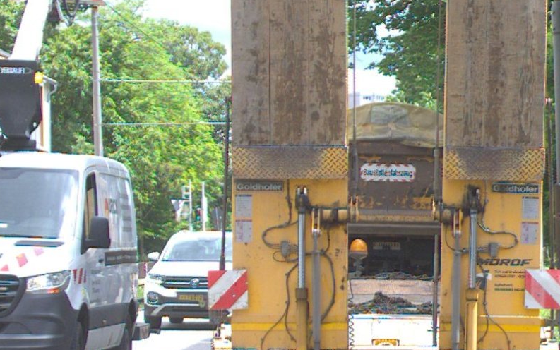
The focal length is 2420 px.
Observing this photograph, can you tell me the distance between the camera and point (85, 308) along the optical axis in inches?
869

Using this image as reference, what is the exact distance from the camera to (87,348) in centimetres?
2234

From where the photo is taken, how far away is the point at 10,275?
22168 mm

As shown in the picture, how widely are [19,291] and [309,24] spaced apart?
622 cm

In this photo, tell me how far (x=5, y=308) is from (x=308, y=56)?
6.20 meters

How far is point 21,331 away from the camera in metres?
22.2

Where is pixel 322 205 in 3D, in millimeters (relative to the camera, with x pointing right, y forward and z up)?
(295, 16907, -212)

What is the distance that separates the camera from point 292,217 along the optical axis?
669 inches

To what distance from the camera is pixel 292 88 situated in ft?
55.3

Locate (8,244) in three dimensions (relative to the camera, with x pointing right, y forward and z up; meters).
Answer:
(-2.52, 22.66, -0.64)

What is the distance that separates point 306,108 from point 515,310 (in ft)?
6.66

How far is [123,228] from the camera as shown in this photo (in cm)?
2329

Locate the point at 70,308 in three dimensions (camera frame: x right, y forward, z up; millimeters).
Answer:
(-1908, 22105, -1207)

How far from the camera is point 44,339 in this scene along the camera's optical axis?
866 inches

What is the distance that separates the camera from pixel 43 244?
891 inches
